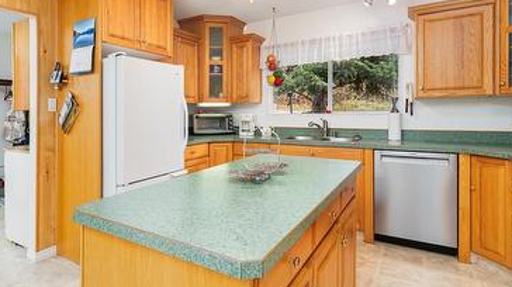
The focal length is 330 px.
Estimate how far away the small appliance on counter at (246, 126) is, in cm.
405.5
